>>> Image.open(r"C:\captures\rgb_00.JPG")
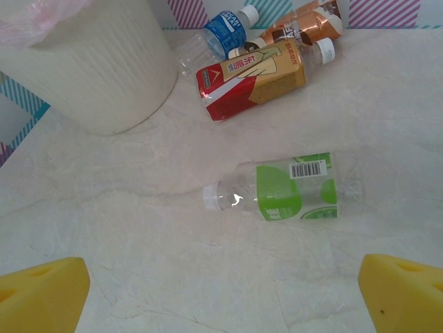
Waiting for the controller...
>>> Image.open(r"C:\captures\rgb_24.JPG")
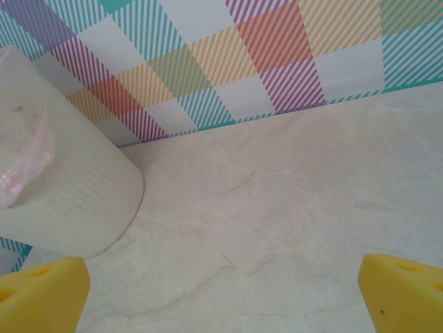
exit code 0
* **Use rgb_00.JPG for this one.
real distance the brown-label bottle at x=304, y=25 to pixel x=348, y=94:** 11 cm
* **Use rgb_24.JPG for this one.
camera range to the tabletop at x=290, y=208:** 37 cm
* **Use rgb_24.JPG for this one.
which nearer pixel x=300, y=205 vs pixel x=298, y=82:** pixel x=300, y=205
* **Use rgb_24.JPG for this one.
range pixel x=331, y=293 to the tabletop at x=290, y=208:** 11 cm
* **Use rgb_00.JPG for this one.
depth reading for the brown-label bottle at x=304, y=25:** 37 cm
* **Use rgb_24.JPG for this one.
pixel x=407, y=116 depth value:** 36 cm
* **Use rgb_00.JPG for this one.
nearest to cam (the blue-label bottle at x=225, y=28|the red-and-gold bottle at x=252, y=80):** the red-and-gold bottle
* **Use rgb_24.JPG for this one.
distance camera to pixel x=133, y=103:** 57 cm
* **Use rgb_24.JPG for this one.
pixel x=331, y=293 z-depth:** 29 cm
